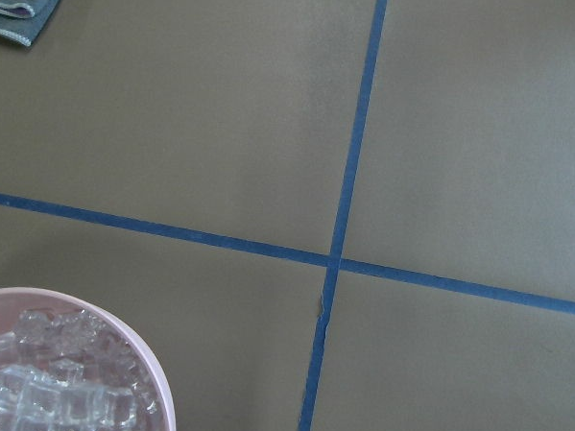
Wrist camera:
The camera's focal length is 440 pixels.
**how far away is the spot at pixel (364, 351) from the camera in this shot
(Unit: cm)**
around 36.8cm

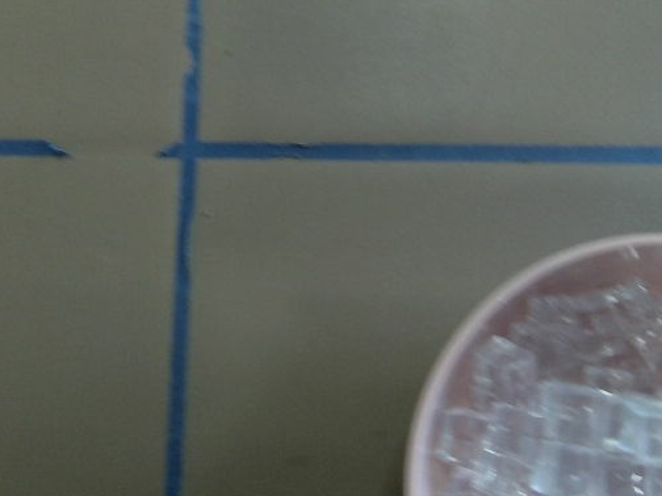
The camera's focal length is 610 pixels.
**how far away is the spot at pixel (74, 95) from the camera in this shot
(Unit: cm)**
around 36.4cm

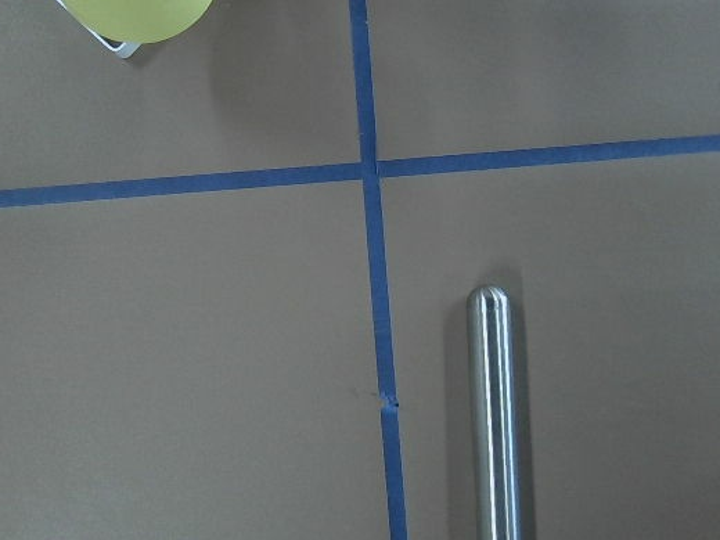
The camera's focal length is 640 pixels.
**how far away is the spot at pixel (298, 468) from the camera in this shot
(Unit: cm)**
around 37.6cm

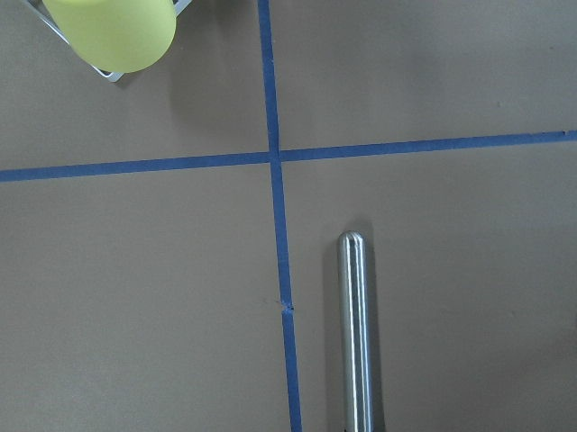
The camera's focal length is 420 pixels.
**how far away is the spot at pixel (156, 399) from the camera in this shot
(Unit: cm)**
around 37.3cm

